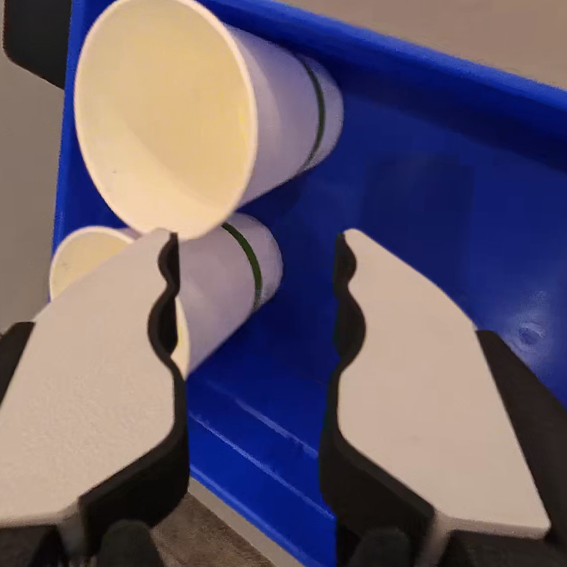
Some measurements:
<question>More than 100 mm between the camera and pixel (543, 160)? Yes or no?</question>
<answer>yes</answer>
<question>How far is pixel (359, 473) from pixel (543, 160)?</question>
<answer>around 204 mm</answer>
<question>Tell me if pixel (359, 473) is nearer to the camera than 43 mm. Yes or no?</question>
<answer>no</answer>
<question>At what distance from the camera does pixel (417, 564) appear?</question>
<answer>around 68 mm</answer>
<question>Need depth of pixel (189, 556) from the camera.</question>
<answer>around 1765 mm</answer>
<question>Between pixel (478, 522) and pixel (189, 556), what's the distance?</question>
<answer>around 1964 mm</answer>
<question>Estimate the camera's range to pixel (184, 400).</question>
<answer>around 77 mm</answer>
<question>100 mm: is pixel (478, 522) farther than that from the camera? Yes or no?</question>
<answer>no</answer>
